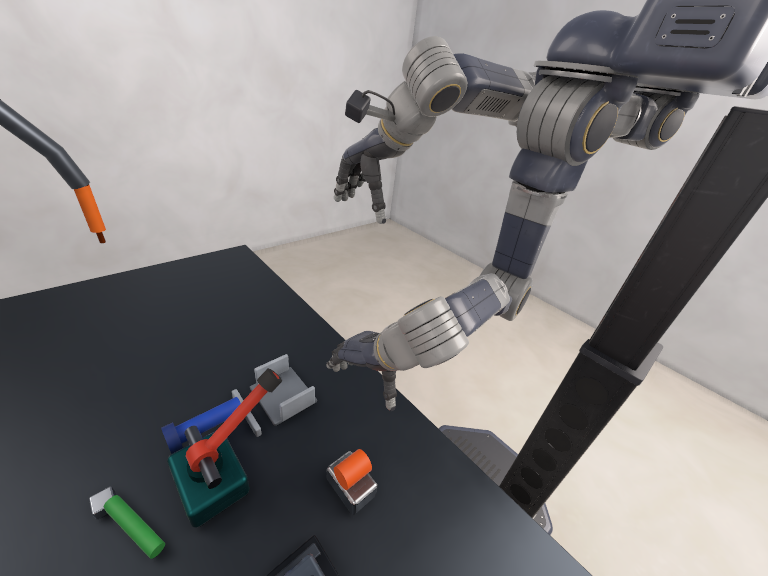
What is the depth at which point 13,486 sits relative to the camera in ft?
1.94

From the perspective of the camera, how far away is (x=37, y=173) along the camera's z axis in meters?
1.82

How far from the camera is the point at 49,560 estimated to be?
20.35 inches

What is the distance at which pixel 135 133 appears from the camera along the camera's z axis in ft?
6.59

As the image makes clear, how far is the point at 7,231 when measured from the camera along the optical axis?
1.85 metres

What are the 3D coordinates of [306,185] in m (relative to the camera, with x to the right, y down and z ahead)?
(-0.680, -0.899, 2.947)

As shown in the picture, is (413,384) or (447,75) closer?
(447,75)

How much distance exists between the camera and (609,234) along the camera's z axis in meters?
2.28

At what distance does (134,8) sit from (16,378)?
2003 mm

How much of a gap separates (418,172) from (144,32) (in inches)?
88.82

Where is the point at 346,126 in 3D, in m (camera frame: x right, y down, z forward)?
(-0.327, -1.409, 2.930)

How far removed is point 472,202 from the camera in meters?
3.00

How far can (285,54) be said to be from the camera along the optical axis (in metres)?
2.34

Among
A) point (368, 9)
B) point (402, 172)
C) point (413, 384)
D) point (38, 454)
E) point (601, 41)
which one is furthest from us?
point (402, 172)

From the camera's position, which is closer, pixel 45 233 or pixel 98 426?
pixel 98 426

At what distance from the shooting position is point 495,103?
0.49m

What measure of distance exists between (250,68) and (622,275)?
9.423ft

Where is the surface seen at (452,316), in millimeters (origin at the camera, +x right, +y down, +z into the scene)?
(80, 33, 390)

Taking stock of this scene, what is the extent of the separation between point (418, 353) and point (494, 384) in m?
1.75

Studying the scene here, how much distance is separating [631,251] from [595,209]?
359 millimetres

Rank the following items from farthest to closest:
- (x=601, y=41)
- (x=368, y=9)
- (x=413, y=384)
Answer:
(x=368, y=9)
(x=413, y=384)
(x=601, y=41)

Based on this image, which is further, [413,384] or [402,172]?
[402,172]

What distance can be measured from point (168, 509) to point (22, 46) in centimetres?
225.4
